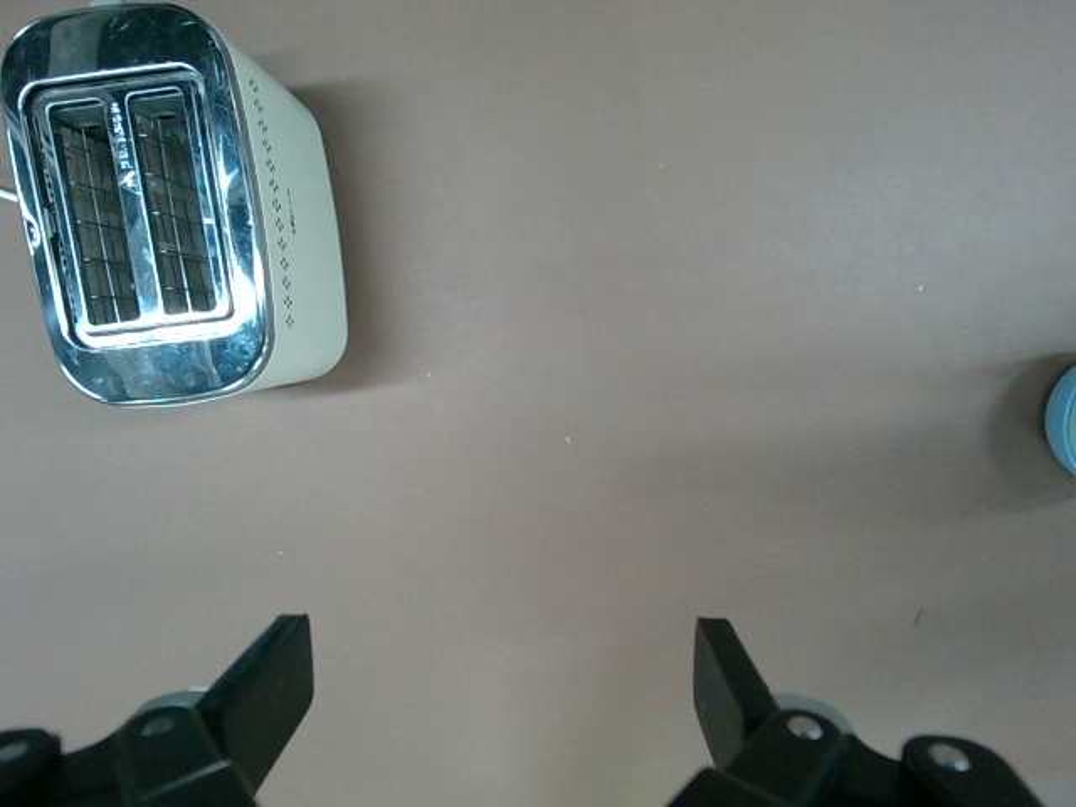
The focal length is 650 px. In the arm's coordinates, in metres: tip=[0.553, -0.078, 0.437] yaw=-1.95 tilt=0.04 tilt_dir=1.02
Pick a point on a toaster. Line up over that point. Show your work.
Toaster: at (174, 172)
Where the gripper would land: (550, 439)
Offset right in the image ≈ -0.252 m
Offset up in the image ≈ 0.208 m
Image right, in the arm's axes = (cos(yaw), sin(yaw)) = (cos(-1.95), sin(-1.95)) = (-0.370, -0.929)
Image up, in the arm's axes = (-sin(yaw), cos(yaw)) = (0.929, -0.370)
Move = offset right × image right + offset up × image up = -0.252 × (-0.370, -0.929) + 0.208 × (0.929, -0.370) = (0.286, 0.157) m
New position = tip + move = (0.553, -0.078) + (0.286, 0.157) = (0.839, 0.079) m
Distance to move = √(0.286² + 0.157²) = 0.326 m
Lined up before the move (within 0.02 m)? 0.326 ≥ 0.02, so no
